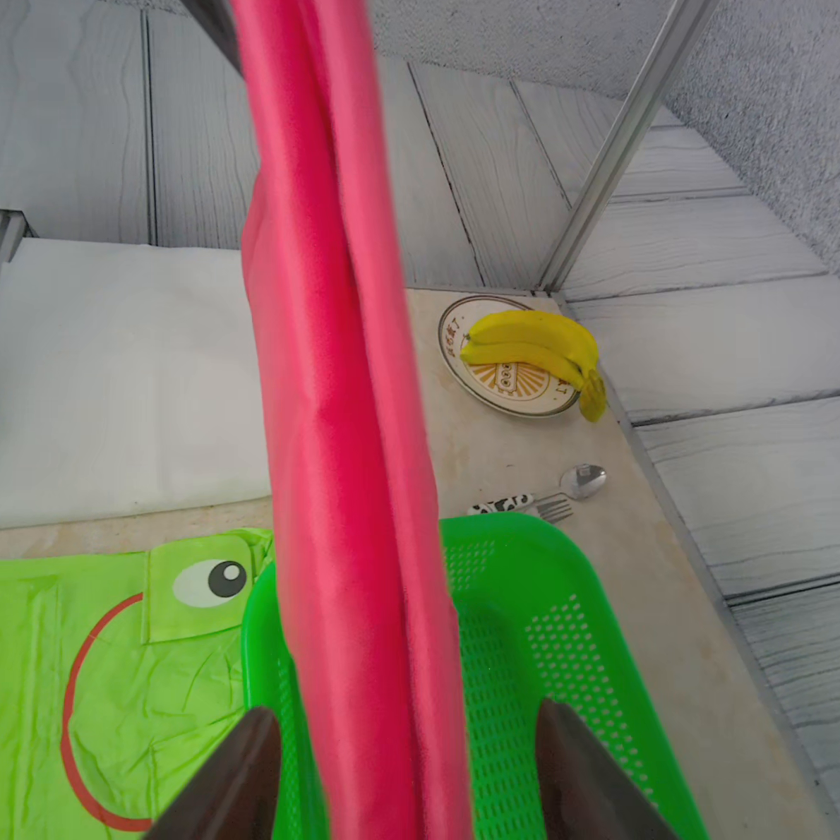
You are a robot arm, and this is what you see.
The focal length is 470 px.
how far left or right do the fingers have to go to be in line with the bright green basket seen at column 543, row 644
Give it in cm. No need to be exact. Reply in plain English. The side offset from the fingertips to the bright green basket works out to 11 cm to the right.
how far ahead of the gripper tips is the bright green basket along its axis
Give it in cm. No need to be exact. Reply in plain English. The along-axis distance from the fingertips to the bright green basket works out to 22 cm.
